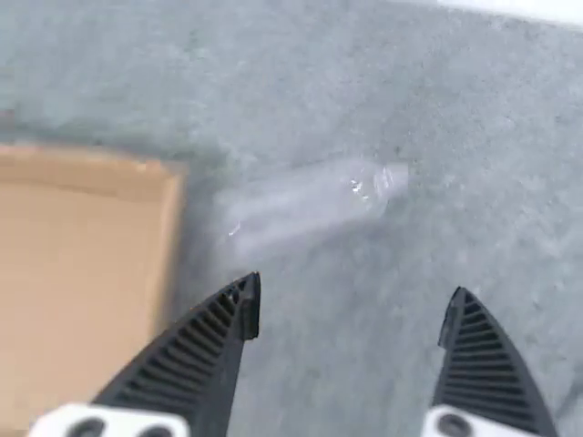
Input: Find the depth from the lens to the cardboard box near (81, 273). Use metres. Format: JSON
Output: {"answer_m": 0.225}
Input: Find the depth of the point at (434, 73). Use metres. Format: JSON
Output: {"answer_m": 0.287}
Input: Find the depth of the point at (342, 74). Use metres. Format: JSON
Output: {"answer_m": 0.276}
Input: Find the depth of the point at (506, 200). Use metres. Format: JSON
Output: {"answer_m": 0.272}
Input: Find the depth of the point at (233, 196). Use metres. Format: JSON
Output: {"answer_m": 0.246}
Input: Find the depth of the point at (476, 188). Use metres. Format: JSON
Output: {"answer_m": 0.271}
